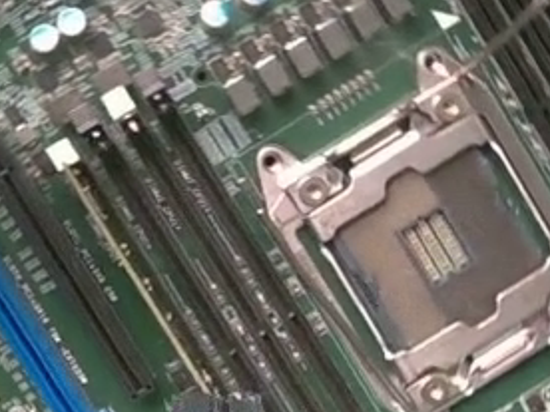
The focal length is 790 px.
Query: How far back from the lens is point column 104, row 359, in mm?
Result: Roughly 232 millimetres.
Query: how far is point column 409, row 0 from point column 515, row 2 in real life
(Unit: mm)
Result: Around 30 millimetres.
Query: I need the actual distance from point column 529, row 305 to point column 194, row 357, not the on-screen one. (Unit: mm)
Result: Around 100 millimetres, point to point.
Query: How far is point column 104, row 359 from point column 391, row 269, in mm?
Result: roughly 89 millimetres
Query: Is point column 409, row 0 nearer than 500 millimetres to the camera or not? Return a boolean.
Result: True
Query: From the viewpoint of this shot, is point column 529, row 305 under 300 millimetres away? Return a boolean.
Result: True
